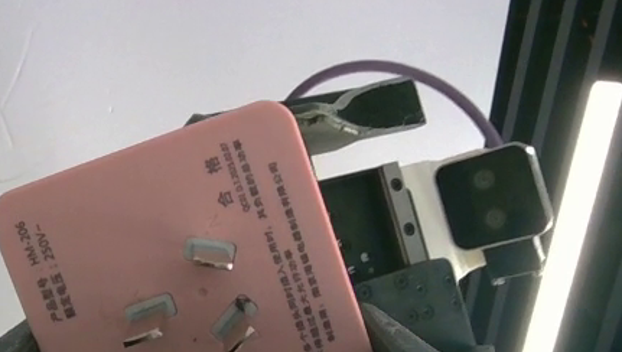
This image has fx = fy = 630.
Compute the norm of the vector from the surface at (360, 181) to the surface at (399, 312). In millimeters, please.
Best guess: 61 mm.
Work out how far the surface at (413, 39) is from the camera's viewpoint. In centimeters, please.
It's about 86.9 cm away.
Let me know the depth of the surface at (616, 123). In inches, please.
Estimated at 101.1 in.
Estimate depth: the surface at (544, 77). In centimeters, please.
Estimated at 310.6 cm.
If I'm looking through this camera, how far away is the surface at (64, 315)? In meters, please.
I'd estimate 0.108 m.
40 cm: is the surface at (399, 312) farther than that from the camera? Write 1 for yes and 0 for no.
0
